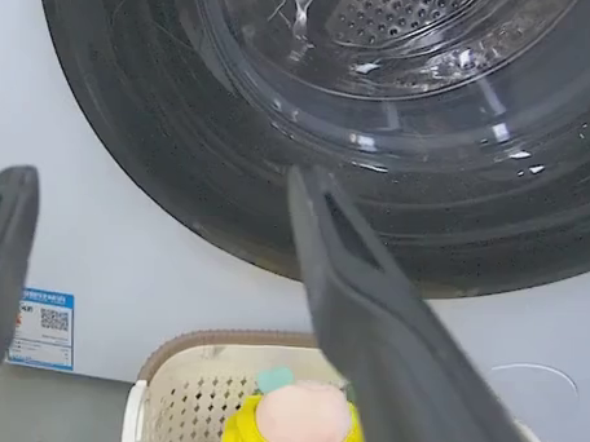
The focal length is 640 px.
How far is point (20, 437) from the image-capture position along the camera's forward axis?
0.606 metres

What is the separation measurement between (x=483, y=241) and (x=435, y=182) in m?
0.053

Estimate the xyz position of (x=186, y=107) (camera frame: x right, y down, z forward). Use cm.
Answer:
(-7.5, -7.8, 43.0)

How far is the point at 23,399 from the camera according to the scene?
63.6cm

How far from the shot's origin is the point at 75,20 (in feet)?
1.215

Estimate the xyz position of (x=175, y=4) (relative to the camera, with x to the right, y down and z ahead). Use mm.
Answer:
(-78, -143, 402)

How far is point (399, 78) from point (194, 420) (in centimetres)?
35.4

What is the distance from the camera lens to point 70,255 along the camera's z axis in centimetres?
53.9

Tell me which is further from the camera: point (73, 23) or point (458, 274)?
point (458, 274)

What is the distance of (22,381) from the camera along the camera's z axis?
2.131ft

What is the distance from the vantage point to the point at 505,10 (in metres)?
0.468

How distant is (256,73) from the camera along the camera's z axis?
466 millimetres

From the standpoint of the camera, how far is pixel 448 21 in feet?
1.553

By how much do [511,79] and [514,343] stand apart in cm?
23.9

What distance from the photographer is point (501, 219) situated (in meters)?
0.487

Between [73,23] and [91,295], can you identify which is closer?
[73,23]

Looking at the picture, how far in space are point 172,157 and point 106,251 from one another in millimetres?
140

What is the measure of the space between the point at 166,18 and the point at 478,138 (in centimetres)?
25.0

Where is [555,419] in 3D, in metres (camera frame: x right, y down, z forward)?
(0.241, 0.185, 0.670)

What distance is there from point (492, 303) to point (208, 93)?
0.302 m
